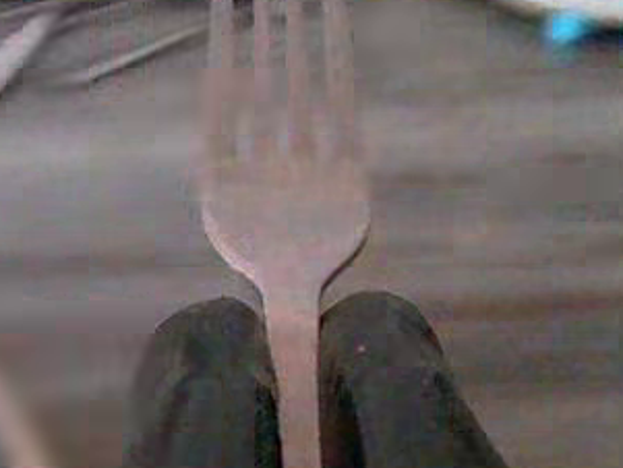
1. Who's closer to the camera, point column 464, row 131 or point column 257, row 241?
Point column 257, row 241
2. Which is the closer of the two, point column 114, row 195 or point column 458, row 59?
Point column 114, row 195
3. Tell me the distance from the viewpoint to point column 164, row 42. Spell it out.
Thirty-nine centimetres
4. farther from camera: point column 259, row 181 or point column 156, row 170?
Point column 156, row 170
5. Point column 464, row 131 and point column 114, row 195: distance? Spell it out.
Fourteen centimetres
